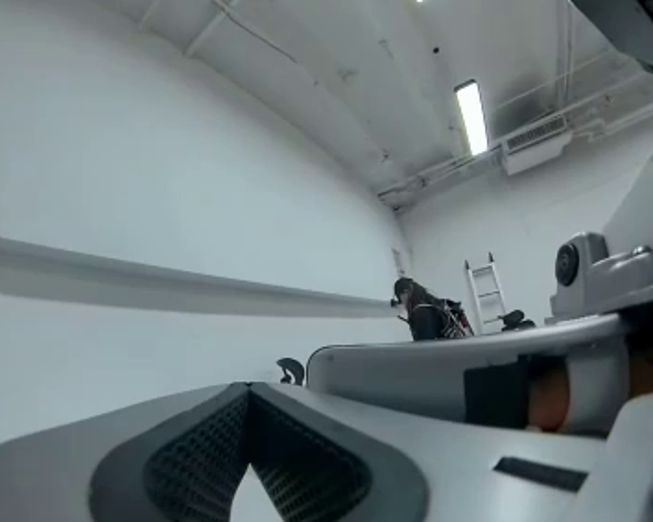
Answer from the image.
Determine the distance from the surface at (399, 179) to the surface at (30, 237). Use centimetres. 391.2 centimeters
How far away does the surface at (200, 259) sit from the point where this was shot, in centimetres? 115.4 centimeters
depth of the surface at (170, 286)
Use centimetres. 113.6 centimeters
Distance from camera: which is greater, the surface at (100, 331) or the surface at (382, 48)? the surface at (382, 48)
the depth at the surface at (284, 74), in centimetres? 191.3 centimeters
